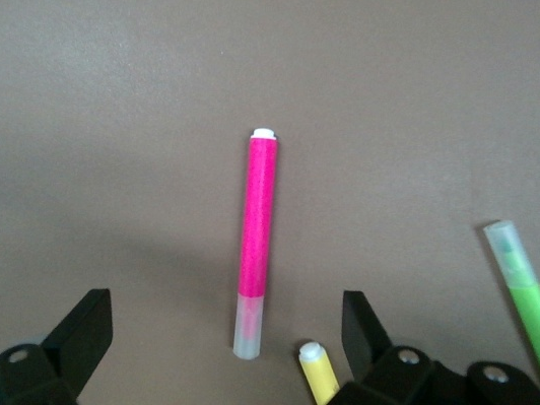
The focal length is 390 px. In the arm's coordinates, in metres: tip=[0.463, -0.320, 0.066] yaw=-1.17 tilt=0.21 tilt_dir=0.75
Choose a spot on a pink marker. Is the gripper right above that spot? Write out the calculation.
Pink marker: pixel (262, 163)
Going straight down, the gripper lands at: (243, 285)
Gap right in the image ≈ 0.013 m
Gap up in the image ≈ 0.069 m
Image right, in the arm's axes = (cos(yaw), sin(yaw)) = (cos(-1.17), sin(-1.17)) = (0.390, -0.921)
Image up, in the arm's axes = (-sin(yaw), cos(yaw)) = (0.921, 0.390)
Move = gap right × image right + gap up × image up = 0.013 × (0.390, -0.921) + 0.069 × (0.921, 0.390) = (0.069, 0.015) m
Goal = tip + move = (0.463, -0.320) + (0.069, 0.015) = (0.532, -0.305) m
Distance to move = √(0.069² + 0.015²) = 0.071 m
Lined up (within 0.02 m)? 0.071 ≥ 0.02, so no
